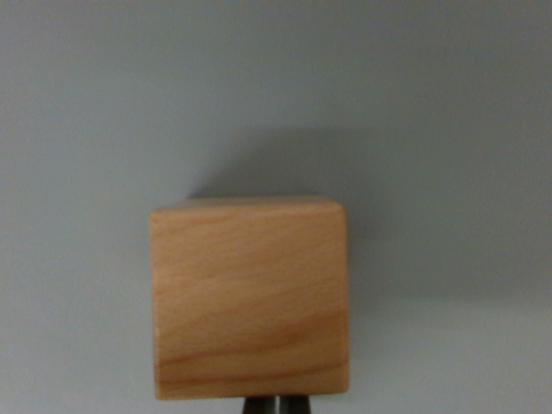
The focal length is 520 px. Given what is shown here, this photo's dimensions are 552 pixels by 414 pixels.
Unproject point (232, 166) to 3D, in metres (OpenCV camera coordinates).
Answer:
(-0.014, -0.014, 0.155)

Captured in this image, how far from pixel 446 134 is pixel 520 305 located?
2.24 inches

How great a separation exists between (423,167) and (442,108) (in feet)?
0.06

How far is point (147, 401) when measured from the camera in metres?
0.16

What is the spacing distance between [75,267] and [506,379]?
0.14m

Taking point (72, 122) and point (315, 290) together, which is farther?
point (72, 122)

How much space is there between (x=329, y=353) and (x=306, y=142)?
0.215ft

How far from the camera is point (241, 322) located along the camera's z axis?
113mm

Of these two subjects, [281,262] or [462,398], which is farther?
[462,398]

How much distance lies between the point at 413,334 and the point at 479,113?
0.07 m

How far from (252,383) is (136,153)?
7.6cm

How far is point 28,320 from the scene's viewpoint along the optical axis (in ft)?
0.52

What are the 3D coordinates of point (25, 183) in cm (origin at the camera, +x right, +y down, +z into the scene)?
(-7.4, -0.9, 15.5)

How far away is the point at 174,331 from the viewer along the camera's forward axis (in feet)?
0.37

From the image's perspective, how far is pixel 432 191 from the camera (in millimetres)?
157

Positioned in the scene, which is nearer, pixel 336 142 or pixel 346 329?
pixel 346 329

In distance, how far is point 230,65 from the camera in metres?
0.15

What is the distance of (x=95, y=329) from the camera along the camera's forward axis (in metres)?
0.16

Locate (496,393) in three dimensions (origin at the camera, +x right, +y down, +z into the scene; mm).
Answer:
(67, 56, 163)

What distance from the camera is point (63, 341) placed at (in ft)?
0.53

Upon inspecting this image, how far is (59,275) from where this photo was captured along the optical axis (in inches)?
6.22
